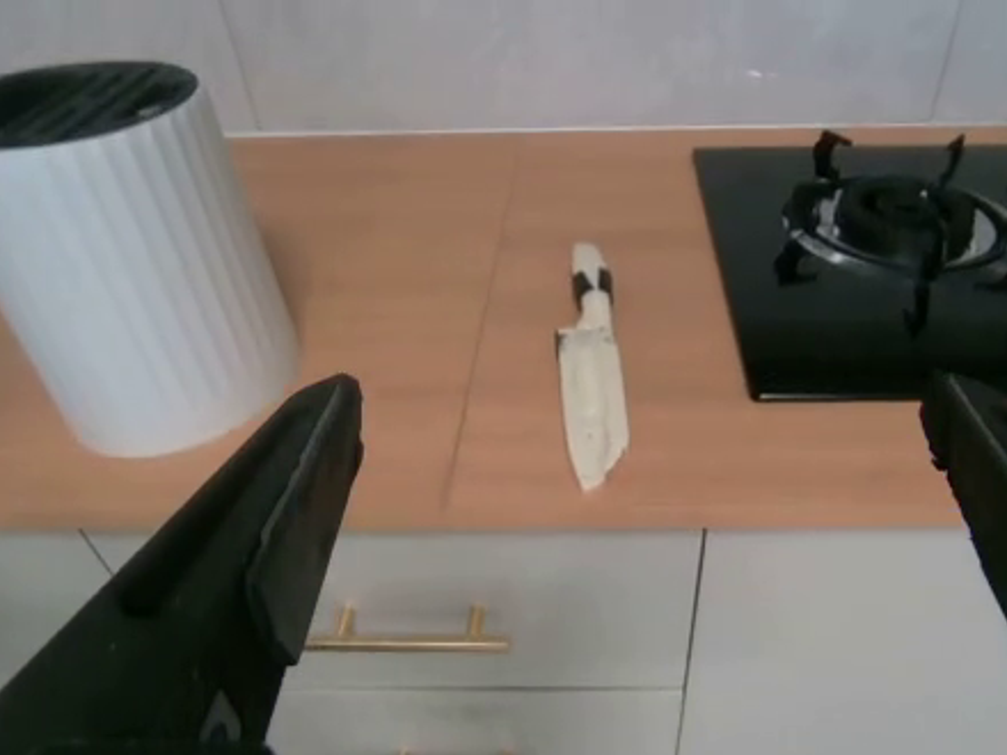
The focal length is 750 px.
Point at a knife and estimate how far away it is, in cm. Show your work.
Pixel: (593, 394)
Endpoints: (559, 369), (621, 363)
Size in the image = sqrt((621 - 559)^2 + (369 - 363)^2) = 62 px
Actual size: about 4.2 cm
Distance from the camera = focal length * actual size / size in the image = 750 * 4.2 / 62 = 50.8 cm
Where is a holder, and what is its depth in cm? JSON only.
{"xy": [110, 252], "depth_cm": 38.3}
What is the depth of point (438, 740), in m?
0.687
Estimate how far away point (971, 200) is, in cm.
67.0
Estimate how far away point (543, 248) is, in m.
0.660
